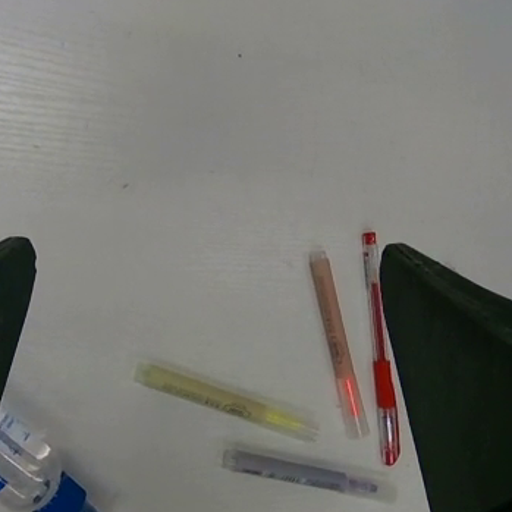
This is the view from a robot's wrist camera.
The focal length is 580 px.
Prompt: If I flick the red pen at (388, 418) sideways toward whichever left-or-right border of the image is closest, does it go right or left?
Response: right

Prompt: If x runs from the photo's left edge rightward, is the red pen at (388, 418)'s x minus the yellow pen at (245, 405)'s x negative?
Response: no

